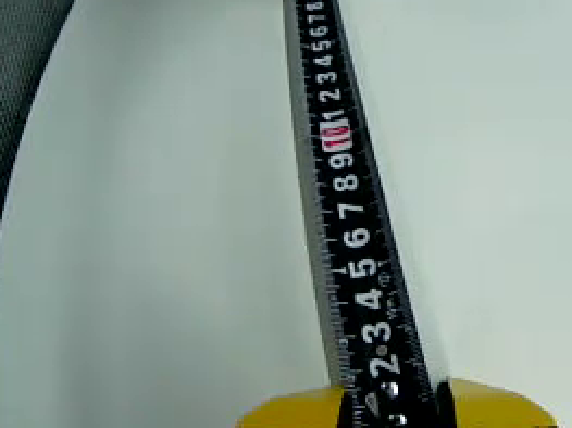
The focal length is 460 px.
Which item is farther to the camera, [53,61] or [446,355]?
[53,61]

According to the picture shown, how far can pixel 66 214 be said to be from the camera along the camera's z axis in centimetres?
18.9

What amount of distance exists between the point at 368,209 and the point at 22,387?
0.504ft

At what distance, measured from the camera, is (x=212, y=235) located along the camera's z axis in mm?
168

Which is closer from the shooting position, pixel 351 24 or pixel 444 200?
pixel 444 200

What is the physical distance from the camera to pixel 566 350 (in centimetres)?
12.0

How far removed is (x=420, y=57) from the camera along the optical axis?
0.187 m

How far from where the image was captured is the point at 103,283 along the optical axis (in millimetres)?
169

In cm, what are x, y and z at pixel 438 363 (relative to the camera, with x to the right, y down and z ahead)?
(4.4, 4.6, 12.9)

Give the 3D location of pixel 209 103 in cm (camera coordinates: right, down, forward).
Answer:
(-3.5, -4.8, 19.9)

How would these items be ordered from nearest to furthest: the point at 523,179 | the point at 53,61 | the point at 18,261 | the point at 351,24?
the point at 523,179 < the point at 18,261 < the point at 351,24 < the point at 53,61

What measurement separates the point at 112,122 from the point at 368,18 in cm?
13.4

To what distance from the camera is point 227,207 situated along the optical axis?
0.564ft

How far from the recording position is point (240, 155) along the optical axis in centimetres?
18.2

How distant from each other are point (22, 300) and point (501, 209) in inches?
7.66

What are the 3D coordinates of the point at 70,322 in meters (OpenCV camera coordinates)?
(-0.086, 0.043, 0.164)

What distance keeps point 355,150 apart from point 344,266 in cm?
4.1

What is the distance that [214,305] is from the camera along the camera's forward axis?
155mm

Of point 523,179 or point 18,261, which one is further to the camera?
point 18,261

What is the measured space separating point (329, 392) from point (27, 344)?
133 mm

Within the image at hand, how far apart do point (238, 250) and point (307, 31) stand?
0.329 ft

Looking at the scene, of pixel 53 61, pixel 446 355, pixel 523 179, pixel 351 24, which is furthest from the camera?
pixel 53 61

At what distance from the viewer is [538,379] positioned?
4.69 inches
